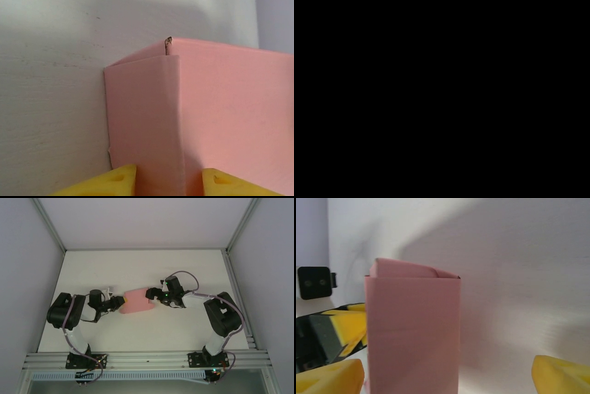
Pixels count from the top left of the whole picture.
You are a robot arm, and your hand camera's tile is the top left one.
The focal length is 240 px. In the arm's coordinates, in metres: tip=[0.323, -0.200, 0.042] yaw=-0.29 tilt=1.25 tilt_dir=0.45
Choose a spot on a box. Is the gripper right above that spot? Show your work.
Box: at (239, 108)
Where the gripper would land: (115, 175)
Gap right in the picture ~ 0.025 m
Gap up in the picture ~ 0.029 m
Picture right, in the arm's axes = (cos(yaw), sin(yaw)) = (cos(-0.29), sin(-0.29)) = (0.958, -0.286)
Picture up, in the arm's axes = (-sin(yaw), cos(yaw)) = (0.286, 0.958)
Move = gap right * picture right + gap up * picture up = 0.025 * (0.958, -0.286) + 0.029 * (0.286, 0.958) = (0.032, 0.021) m
Target = tip + move = (0.323, -0.200) + (0.032, 0.021) = (0.355, -0.179) m
Length of the move = sqrt(0.032**2 + 0.021**2) = 0.038 m
Lined up (within 0.02 m)? 0.038 >= 0.02, so no
